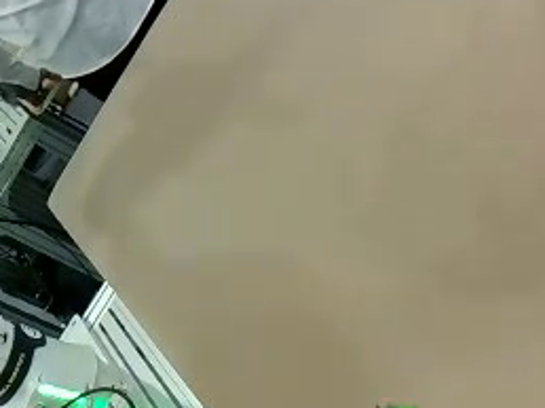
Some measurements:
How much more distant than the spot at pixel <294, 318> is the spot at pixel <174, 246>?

The spot at pixel <174, 246> is farther by 195 mm.

